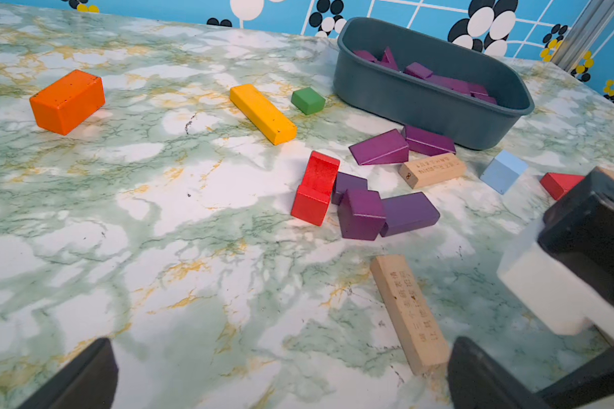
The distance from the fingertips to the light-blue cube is 36.9 centimetres.
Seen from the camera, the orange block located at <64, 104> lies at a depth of 30.2 centimetres.
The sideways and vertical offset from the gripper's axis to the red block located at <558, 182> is 32.1 centimetres right and 10.7 centimetres down.
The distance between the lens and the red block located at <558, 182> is 38.8 centimetres.
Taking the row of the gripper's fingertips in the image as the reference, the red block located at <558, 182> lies above it.
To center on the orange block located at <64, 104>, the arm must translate left.
